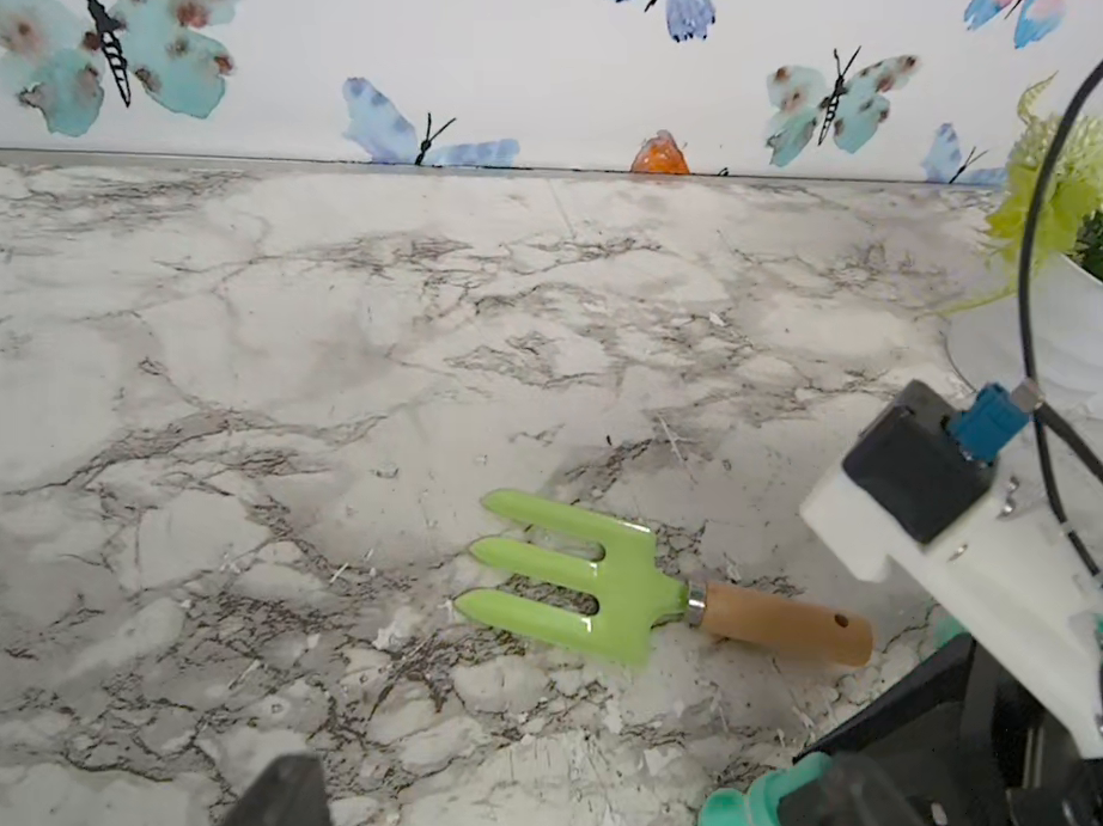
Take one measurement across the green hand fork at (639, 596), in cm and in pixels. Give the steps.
Physical size ≈ 18.7 cm
Edges: (471, 549), (866, 661)
Apparent size = √((866 − 471)² + (661 − 549)²) = 411 px
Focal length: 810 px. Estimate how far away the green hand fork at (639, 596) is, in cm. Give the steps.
Depth = focal length × physical size / apparent size = 810 × 18.7 / 411 = 36.9 cm
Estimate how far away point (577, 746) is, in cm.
33.1
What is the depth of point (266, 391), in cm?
40.5
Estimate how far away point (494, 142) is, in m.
0.600
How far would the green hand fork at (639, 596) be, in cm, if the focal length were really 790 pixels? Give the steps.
Depth = focal length × physical size / apparent size = 790 × 18.7 / 411 = 35.9 cm
